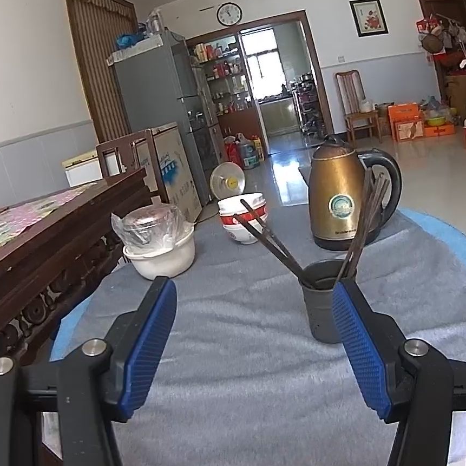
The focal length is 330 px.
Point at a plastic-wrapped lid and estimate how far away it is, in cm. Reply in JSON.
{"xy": [150, 228], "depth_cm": 71.4}
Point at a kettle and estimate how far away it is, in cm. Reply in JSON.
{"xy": [336, 177], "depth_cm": 65.5}
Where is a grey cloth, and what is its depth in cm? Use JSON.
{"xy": [255, 419], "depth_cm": 33.4}
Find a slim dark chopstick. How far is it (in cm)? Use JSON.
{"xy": [243, 201], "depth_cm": 80.2}
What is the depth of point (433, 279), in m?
0.495
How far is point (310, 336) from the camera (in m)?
0.461
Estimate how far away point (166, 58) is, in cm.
291.9
